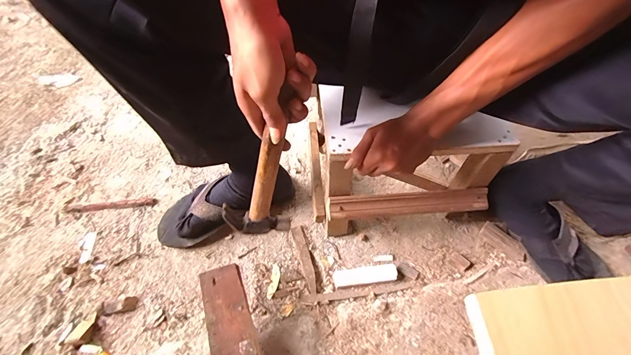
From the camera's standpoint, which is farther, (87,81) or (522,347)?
(87,81)

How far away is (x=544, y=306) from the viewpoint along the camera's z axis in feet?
0.811

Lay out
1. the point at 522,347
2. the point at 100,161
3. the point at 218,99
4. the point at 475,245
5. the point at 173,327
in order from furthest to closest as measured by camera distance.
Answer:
the point at 100,161
the point at 475,245
the point at 173,327
the point at 218,99
the point at 522,347

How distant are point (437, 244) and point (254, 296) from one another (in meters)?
0.358

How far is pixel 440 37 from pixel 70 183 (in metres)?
0.767

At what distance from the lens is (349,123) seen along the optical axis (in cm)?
46.0

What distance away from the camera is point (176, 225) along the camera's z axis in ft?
1.843

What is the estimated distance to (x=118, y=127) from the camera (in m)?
0.754

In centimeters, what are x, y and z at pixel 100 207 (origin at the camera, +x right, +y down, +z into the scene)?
(-43.9, 6.1, 61.9)

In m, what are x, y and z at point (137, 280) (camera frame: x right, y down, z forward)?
(-0.320, 0.185, 0.544)

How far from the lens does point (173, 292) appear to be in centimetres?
52.9

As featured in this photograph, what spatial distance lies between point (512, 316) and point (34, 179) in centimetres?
88.5

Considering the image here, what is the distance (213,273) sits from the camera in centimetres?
46.0

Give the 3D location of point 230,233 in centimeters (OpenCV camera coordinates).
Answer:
(-16.7, 11.0, 59.5)

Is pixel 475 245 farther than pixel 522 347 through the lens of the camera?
Yes

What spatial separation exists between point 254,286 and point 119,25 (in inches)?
16.82

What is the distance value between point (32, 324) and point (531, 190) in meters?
0.841

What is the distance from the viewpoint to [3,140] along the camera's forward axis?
2.352 feet

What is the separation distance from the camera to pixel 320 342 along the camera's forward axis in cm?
46.5

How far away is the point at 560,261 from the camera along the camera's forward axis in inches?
19.31

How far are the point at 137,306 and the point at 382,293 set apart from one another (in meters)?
0.422

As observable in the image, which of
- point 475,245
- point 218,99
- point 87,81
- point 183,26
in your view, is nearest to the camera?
point 183,26

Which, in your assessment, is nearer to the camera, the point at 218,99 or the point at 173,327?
the point at 218,99
